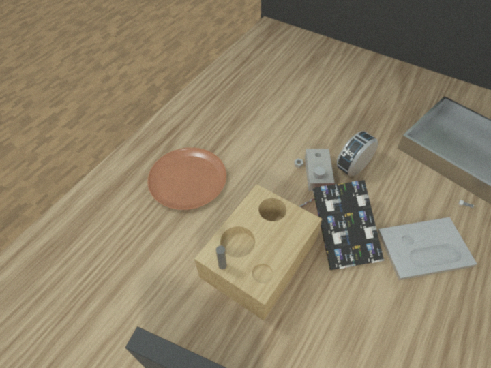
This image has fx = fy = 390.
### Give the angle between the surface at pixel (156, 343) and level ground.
0°

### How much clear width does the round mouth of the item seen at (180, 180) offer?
149 millimeters

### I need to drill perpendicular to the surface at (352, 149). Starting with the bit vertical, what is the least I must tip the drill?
39°

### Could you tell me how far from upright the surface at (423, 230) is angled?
90°

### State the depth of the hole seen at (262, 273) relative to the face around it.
5 millimeters

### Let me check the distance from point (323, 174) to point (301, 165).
65 millimeters

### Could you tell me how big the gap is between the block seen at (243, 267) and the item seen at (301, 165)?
122 millimeters

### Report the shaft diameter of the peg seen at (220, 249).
13 millimeters

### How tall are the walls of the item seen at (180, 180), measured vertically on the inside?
9 millimeters

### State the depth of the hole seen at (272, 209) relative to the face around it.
46 millimeters

